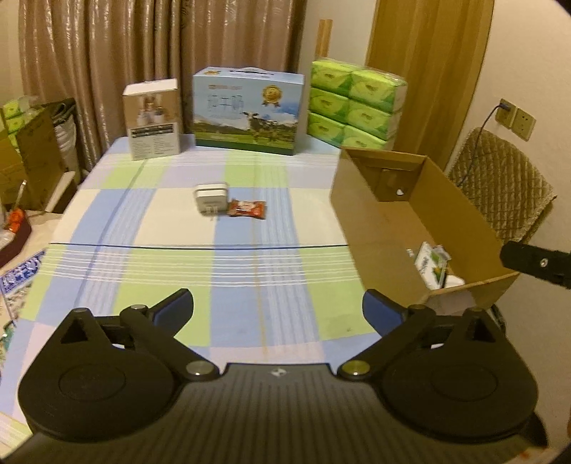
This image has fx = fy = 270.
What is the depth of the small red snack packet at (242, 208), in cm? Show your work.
True span ≈ 7.0 cm
Edges: (228, 208), (265, 210)
Span in pixels = √((265 - 228)² + (210 - 208)²) = 37 px
Distance = focal length · true span / span in pixels = 270 · 7.0 / 37 = 51.1 cm
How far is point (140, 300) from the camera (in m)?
0.34
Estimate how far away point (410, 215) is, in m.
0.55
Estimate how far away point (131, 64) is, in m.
1.11
